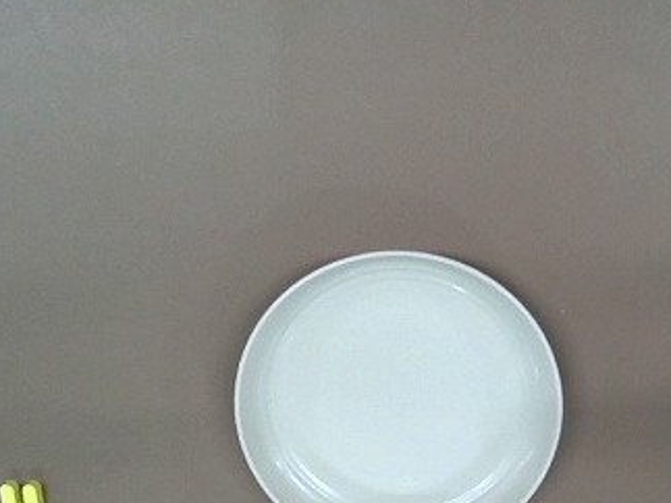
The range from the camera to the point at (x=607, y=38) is 45.2 centimeters.
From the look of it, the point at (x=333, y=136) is 48.4 centimeters from the camera.
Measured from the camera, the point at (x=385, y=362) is 49.9 centimeters away.
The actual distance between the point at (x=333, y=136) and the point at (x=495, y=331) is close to 15.0 centimeters.
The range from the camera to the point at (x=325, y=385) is 50.7 centimeters.
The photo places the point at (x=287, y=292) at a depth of 47.7 centimeters.
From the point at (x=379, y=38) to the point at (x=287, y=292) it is 15.3 centimeters.
